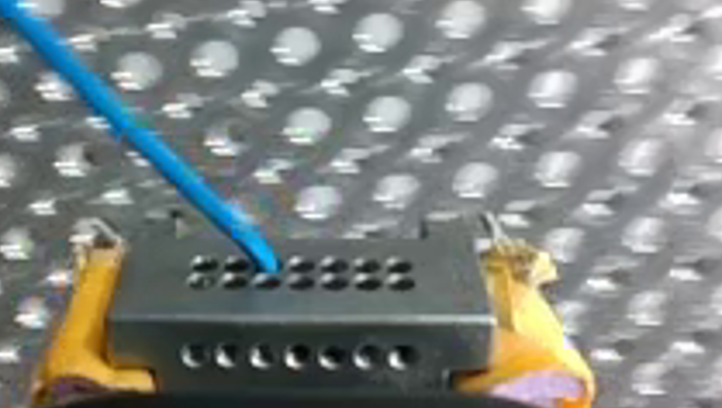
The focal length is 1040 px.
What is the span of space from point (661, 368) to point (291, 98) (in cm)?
12.0

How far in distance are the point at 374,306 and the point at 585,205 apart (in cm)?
15.8

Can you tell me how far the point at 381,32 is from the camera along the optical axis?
25.1 centimetres

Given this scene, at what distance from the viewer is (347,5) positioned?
0.816 ft

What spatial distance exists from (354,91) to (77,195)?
77 millimetres

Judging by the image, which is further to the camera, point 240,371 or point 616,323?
point 616,323

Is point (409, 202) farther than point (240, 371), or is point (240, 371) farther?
point (409, 202)

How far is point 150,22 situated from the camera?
0.252 meters

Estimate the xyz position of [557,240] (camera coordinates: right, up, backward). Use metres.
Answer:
(0.050, -0.009, -0.267)

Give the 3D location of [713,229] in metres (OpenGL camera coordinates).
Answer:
(0.087, -0.007, -0.265)

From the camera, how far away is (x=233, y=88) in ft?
0.839

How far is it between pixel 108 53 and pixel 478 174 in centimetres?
9.6

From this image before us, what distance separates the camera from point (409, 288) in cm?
12.1

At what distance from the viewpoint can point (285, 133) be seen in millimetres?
259

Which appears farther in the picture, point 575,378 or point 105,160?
point 105,160

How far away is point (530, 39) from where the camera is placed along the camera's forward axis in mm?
251

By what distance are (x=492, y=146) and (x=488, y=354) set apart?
0.146 meters

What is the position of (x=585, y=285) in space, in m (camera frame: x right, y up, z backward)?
(0.058, -0.021, -0.271)

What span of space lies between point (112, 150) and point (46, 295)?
0.046 m

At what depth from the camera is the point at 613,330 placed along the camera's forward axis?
0.274 metres

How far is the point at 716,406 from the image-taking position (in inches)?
11.06
